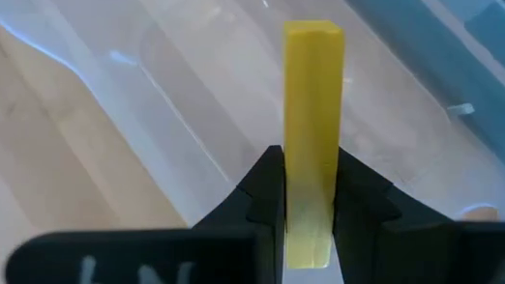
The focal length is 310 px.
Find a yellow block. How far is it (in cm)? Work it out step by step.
Location: (313, 37)
Edges: (284, 144), (338, 144)
Apparent size = 338 − 284 = 54 px
True size ≈ 1.3 cm
Depth = focal length × true size / apparent size = 310 × 1.3 / 54 = 7.5 cm
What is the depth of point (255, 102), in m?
0.185
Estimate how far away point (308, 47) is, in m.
0.072
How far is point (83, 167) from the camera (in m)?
0.197
